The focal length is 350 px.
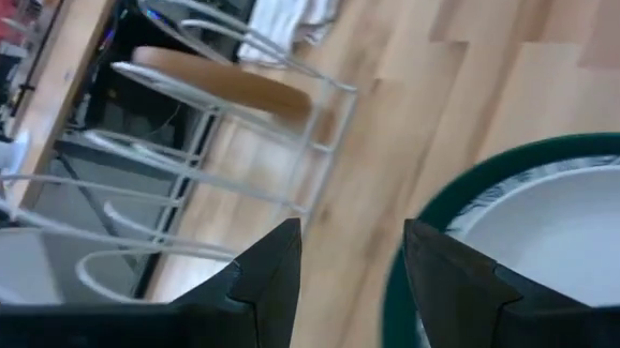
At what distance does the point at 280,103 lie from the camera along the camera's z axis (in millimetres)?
355

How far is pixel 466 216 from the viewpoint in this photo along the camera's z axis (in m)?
0.243

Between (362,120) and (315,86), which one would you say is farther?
(315,86)

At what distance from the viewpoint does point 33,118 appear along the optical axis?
1760 mm

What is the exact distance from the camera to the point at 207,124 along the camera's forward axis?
557 mm

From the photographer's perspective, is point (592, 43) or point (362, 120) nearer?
point (592, 43)

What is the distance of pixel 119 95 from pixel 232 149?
1953mm

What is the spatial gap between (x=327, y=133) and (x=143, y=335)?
36.4cm

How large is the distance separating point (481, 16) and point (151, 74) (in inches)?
11.83

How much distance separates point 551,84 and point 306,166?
0.244 m

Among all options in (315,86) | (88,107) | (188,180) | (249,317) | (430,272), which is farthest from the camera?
(88,107)

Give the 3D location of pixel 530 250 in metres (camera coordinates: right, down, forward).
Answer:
(0.144, 0.050, 0.220)

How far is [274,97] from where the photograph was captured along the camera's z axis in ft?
1.139

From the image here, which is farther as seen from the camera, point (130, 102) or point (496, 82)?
point (130, 102)

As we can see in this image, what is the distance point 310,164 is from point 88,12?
180.2 cm

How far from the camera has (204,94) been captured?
312mm

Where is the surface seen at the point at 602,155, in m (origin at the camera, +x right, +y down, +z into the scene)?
(0.175, -0.011, 0.199)

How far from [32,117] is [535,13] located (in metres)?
2.195

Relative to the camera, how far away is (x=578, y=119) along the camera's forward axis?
0.238m

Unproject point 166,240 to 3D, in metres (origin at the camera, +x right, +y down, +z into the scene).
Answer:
(-0.222, 0.103, 0.546)

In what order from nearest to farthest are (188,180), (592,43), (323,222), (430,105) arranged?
(592,43), (430,105), (323,222), (188,180)

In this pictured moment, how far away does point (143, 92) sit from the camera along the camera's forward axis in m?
2.207

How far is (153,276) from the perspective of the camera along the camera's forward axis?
0.554 meters
